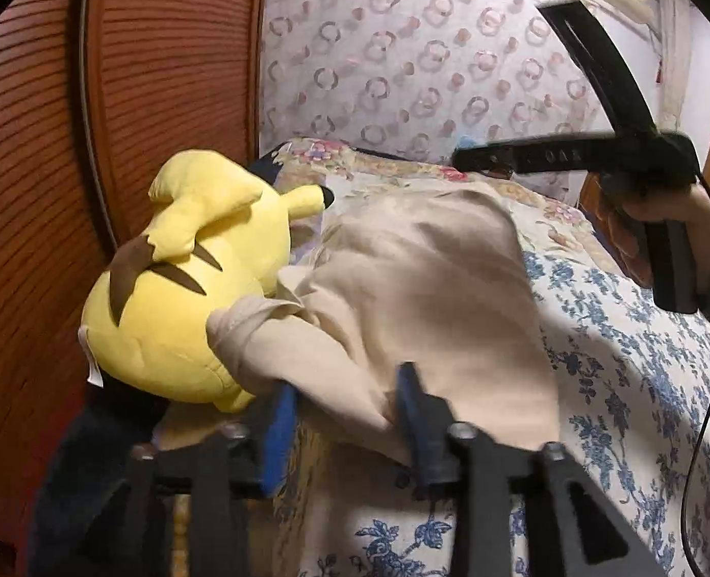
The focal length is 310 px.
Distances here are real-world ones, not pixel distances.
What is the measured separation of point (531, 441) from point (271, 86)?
2144 millimetres

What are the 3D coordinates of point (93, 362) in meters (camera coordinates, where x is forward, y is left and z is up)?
(0.260, 0.300, -0.084)

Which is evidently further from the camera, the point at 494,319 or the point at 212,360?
the point at 212,360

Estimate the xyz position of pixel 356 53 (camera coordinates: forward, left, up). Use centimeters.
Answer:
(149.0, -1.5, 140.0)

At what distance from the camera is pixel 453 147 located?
180.2 centimetres

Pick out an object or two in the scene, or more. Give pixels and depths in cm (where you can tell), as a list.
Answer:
- yellow plush (191, 278): 32.0 cm
- bed (635, 360)
- beige garment (431, 278): 18.3 cm
- brown slatted doors (48, 156)

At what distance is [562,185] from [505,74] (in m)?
0.858

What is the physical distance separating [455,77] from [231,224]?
180.7cm

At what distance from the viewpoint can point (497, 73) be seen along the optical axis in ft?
4.740

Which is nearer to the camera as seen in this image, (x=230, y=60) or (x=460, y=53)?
(x=230, y=60)

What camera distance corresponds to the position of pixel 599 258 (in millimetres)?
925

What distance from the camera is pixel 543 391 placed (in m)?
0.137

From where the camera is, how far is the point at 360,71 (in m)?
1.564

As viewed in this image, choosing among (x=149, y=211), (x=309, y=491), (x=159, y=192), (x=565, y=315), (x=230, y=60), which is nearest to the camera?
(x=309, y=491)

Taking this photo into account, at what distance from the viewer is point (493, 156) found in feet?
0.595

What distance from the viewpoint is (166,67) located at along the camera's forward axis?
0.460m

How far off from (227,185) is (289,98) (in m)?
1.722

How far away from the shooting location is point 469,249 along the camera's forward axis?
20.9cm
